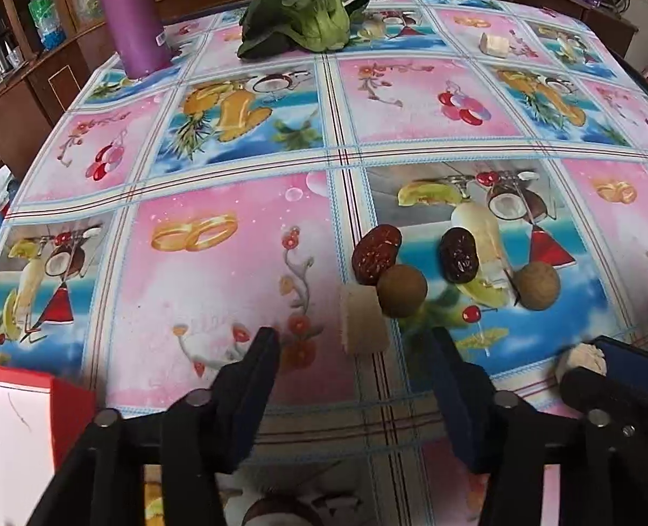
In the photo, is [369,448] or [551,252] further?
[551,252]

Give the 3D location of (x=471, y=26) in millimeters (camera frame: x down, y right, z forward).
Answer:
(-297, 179, 306)

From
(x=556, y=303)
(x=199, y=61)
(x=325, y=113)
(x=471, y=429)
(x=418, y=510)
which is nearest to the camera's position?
(x=471, y=429)

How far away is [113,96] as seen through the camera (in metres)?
0.281

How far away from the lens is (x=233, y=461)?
67mm

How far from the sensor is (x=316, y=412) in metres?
0.123

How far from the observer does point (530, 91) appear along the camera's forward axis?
23.2cm

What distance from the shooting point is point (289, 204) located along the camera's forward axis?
17.7 centimetres

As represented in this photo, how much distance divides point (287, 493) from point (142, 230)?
16.0 centimetres

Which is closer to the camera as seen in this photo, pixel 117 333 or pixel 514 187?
pixel 117 333

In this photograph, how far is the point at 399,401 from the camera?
0.123 meters

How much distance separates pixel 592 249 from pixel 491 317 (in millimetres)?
88

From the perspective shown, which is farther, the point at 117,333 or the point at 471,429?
the point at 117,333

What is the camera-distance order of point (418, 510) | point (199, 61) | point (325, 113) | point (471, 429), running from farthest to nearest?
1. point (199, 61)
2. point (325, 113)
3. point (418, 510)
4. point (471, 429)

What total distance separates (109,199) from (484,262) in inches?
9.44

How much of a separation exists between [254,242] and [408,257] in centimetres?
7.7

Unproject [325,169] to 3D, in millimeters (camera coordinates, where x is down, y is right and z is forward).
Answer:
(-55, 0, 188)

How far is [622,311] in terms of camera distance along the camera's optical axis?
12.6 cm

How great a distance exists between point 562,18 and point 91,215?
26.87 inches

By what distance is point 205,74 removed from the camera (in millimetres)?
271

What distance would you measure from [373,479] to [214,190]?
0.562 feet

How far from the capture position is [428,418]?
0.118 m

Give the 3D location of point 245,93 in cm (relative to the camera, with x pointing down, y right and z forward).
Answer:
(-13.9, -6.7, 24.2)
